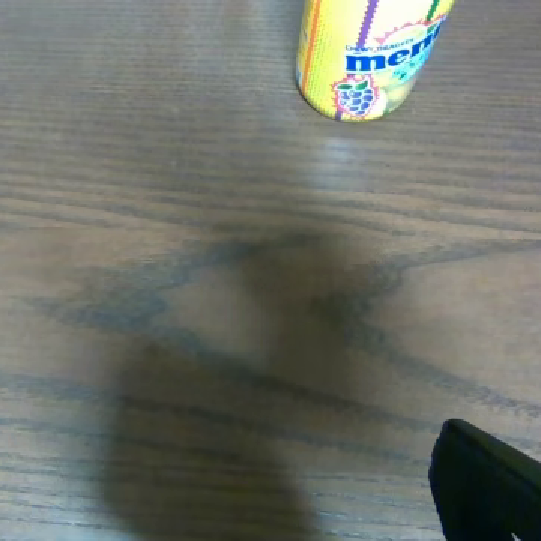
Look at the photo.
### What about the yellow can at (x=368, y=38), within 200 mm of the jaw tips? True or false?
True.

